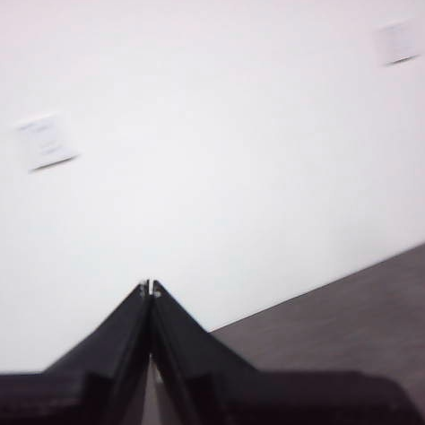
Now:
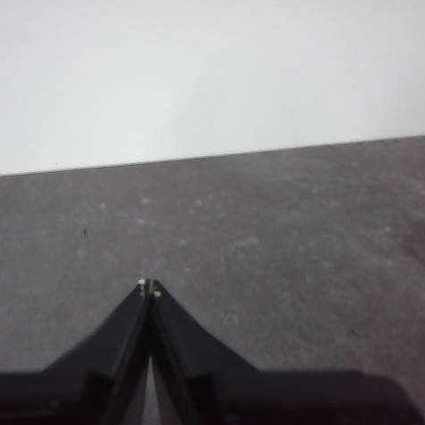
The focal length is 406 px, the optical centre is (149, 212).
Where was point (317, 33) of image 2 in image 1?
[257, 218]
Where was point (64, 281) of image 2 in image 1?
out of view
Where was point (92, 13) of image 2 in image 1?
[75, 257]
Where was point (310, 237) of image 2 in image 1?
out of view
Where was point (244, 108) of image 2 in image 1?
[216, 288]
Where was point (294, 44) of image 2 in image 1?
[242, 231]
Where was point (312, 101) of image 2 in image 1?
[270, 267]
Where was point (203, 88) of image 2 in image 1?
[178, 284]
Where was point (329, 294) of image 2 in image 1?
out of view
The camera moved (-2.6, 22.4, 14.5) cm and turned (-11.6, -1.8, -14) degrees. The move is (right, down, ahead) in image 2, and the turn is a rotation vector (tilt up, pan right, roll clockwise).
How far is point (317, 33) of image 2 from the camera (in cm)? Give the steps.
Same point in image 1: (257, 218)
Lens distortion: small
Corrected for the turn = (257, 218) rotated by (11.6, 1.8, 14) degrees = (277, 164)
Shift in y = 164 − 33 = 131 px
Pixels from centre = 164 − 212 = -48 px
Depth = (focal length × move down − pixels from centre × move ahead) ÷ shift = (406 × 22.4 − (-48) × 14.5) ÷ 131 = (9094.4 − (-696)) ÷ 131 = 9790.4 ÷ 131 = 74.7 cm
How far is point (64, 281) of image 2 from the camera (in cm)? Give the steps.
Same point in image 1: out of view, so can't triangulate
Depth by eye ≈ 43.3 cm
